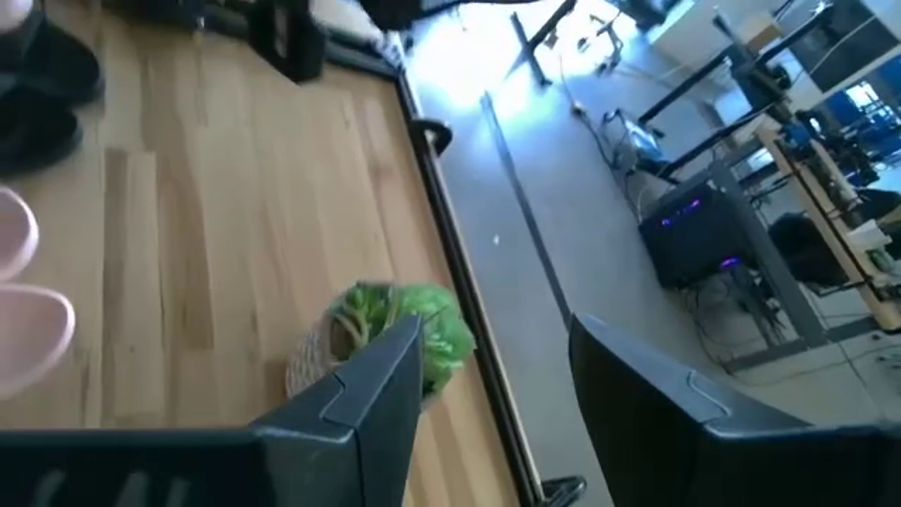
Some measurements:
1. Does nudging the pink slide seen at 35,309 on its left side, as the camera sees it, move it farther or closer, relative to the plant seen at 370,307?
closer
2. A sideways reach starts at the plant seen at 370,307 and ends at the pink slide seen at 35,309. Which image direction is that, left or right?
left
